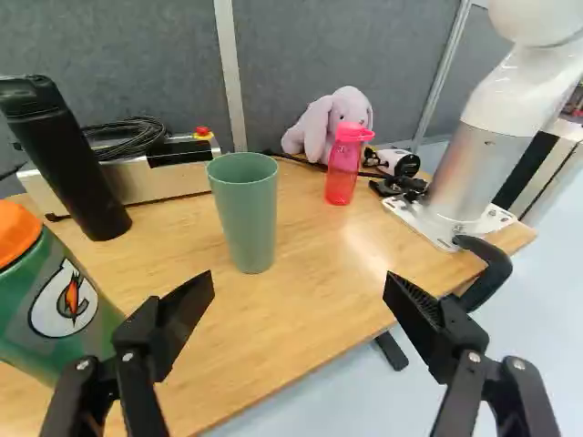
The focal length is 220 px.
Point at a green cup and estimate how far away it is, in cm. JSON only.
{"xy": [245, 214], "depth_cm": 26.2}
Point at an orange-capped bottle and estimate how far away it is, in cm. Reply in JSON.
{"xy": [68, 309], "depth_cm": 15.0}
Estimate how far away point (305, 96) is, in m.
0.69
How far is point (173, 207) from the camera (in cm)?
47.0
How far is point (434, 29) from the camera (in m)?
0.75
